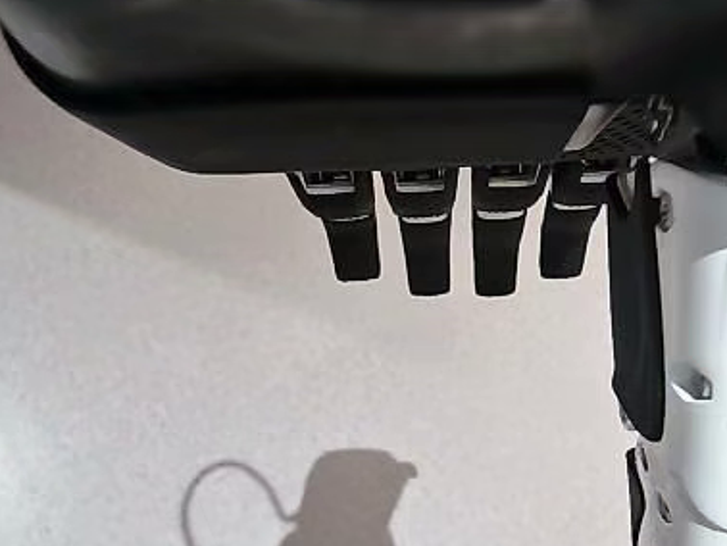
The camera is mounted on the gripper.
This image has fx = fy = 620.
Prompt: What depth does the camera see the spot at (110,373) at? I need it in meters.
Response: 0.644 m

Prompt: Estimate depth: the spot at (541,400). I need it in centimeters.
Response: 69.8 cm

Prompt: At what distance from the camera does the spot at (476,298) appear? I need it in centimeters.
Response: 76.4 cm

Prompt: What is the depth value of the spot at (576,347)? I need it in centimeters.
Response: 74.8 cm

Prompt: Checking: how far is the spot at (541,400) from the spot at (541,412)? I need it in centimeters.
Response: 1.5 cm

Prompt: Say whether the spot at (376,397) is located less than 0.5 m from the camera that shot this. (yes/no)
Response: no

